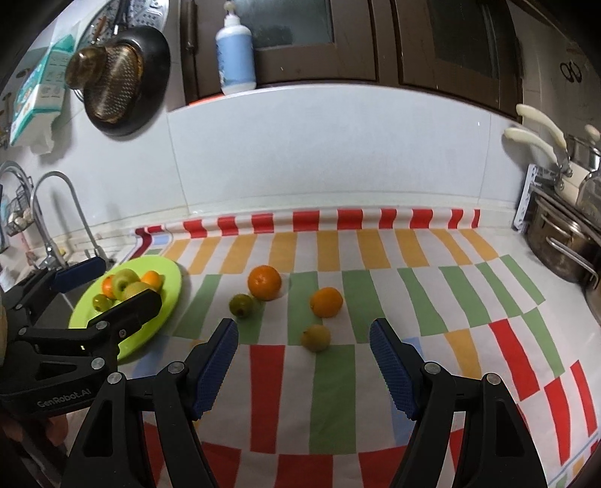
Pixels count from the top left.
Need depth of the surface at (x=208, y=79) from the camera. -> Around 312 millimeters.
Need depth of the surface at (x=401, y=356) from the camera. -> Around 79 millimeters.
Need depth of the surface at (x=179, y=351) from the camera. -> Around 216 millimeters.
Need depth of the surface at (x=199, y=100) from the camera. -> Around 336 millimeters.
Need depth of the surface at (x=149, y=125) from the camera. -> Around 299 millimeters.
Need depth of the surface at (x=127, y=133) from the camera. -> Around 297 millimeters.
